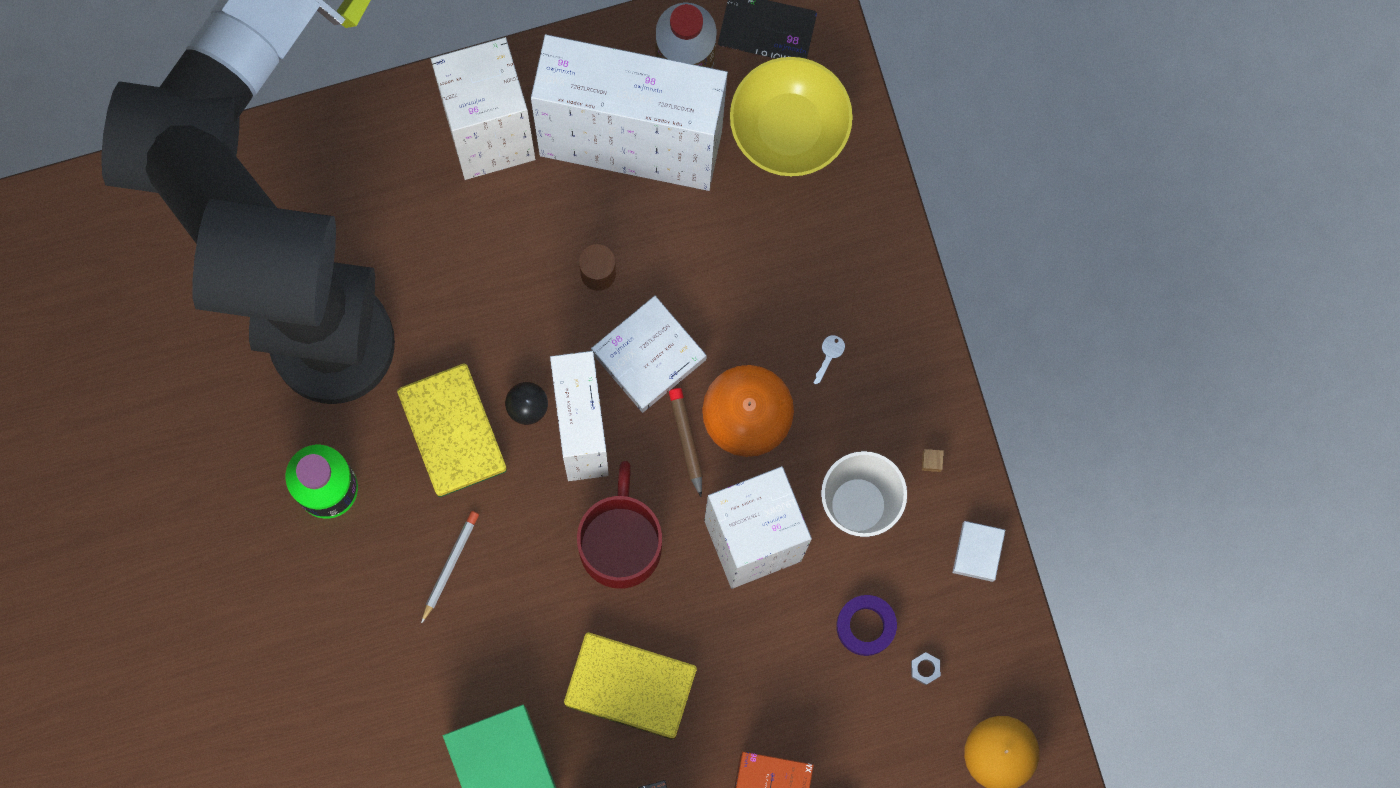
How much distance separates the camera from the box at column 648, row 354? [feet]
about 9.5 feet

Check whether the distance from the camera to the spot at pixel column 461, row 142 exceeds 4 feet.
yes

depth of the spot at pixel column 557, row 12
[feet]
about 11.9 feet

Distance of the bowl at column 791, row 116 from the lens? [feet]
about 9.7 feet

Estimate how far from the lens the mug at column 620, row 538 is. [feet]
about 9.5 feet

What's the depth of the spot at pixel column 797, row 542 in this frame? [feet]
about 8.9 feet

